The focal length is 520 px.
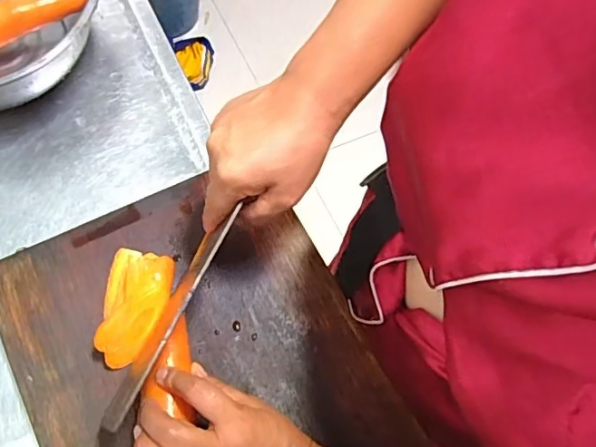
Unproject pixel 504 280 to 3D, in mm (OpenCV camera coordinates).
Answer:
(82, 24, 229)

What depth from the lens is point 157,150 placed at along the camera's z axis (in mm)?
533

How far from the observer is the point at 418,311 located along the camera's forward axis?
350 millimetres

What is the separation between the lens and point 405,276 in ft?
1.182

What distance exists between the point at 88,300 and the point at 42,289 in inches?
1.69

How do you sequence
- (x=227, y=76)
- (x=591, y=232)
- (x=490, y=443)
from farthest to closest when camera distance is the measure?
(x=227, y=76), (x=490, y=443), (x=591, y=232)

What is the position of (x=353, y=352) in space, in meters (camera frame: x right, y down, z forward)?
(0.045, 0.110, 0.451)

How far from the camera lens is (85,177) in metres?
0.506

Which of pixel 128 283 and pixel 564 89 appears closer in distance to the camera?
pixel 564 89

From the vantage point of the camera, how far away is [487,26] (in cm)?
25.7

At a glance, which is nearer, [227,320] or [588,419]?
[588,419]

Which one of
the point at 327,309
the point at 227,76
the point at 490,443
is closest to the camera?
the point at 490,443

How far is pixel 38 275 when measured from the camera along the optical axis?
424 millimetres

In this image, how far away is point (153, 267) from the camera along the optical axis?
423mm

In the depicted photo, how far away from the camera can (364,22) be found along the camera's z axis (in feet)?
1.104

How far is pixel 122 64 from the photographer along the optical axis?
0.572m

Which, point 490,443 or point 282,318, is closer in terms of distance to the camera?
point 490,443

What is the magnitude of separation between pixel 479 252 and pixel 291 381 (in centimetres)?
23.2

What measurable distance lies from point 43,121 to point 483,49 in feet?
1.448

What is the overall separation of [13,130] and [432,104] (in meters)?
0.438

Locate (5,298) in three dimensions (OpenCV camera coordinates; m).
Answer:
(-0.252, 0.064, 0.413)

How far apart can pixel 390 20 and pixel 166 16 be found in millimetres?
1411

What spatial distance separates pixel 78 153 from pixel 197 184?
0.455ft
